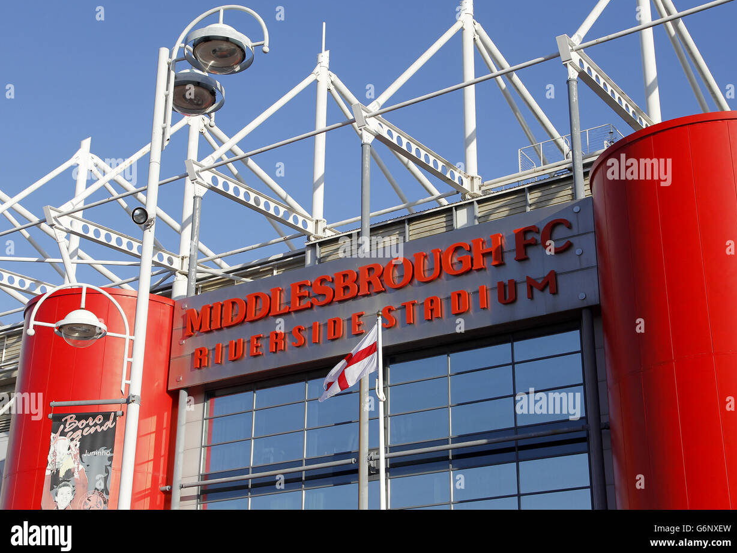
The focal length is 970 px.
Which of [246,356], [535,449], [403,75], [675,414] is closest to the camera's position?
[675,414]

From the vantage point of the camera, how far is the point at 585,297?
20833 millimetres

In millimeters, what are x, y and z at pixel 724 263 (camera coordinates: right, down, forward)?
(6524, -231, 17828)

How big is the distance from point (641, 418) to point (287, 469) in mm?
9827

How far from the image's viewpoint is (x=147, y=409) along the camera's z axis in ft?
86.7

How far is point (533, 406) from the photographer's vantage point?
70.2 ft

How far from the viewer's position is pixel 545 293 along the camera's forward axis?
70.4 feet

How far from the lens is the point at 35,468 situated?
25.9 metres

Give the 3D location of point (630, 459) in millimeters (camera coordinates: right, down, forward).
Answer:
(4811, 3362, 17880)

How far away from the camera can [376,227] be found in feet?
97.8

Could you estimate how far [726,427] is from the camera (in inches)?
658

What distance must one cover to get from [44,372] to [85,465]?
3.08 meters

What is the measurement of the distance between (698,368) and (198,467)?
1404cm

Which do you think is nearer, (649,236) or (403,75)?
(649,236)

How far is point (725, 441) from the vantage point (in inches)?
654

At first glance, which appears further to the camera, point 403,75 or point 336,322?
point 403,75

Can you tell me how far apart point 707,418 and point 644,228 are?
3963mm

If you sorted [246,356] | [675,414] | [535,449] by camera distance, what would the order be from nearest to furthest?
[675,414]
[535,449]
[246,356]

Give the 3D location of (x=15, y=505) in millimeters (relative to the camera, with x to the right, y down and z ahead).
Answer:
(-9341, 6063, 25791)

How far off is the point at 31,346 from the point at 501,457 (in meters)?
14.0

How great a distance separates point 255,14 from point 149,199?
12.4ft

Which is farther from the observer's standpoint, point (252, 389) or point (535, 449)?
point (252, 389)

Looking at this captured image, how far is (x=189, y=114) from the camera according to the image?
1694cm
